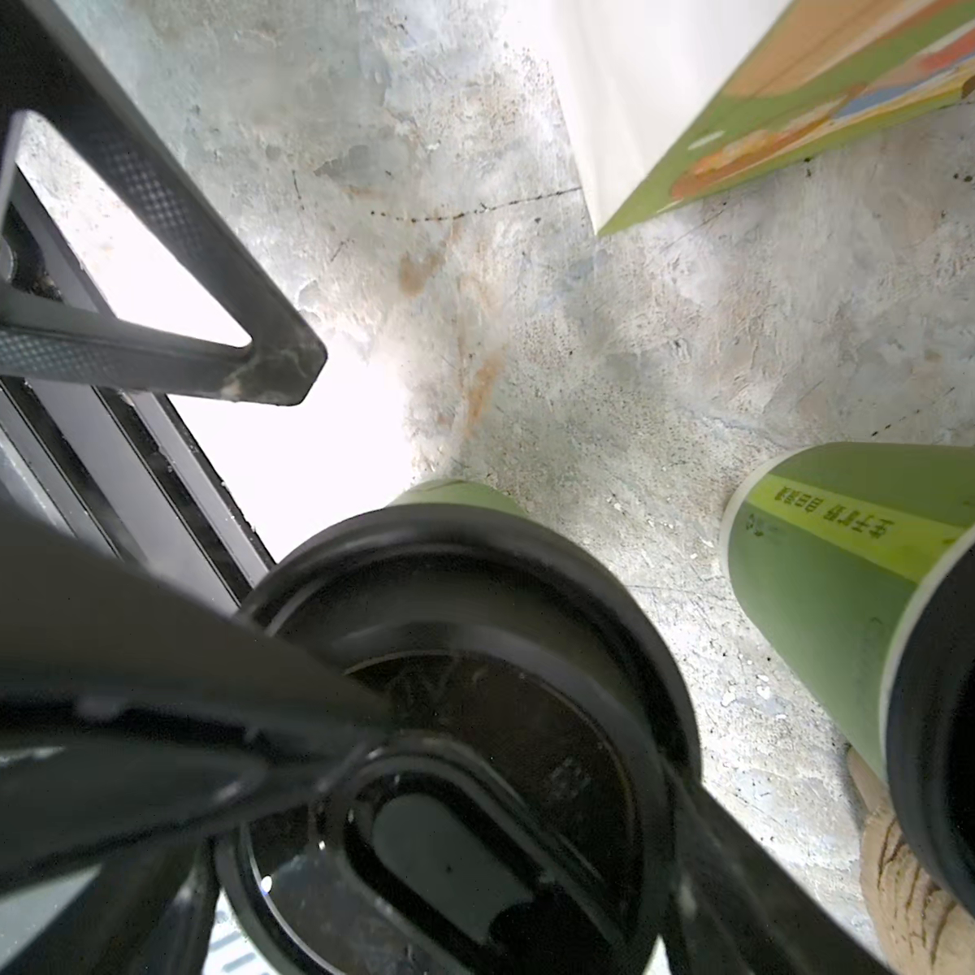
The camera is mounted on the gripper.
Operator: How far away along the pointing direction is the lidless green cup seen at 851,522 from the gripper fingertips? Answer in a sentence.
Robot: The fingertips would draw level with the lidless green cup seen at 851,522 after a forward move of 45 mm.
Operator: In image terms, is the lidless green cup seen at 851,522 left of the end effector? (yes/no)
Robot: no
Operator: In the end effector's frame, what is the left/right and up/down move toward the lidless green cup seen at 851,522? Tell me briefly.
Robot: Go 97 mm to the right and 23 mm up.
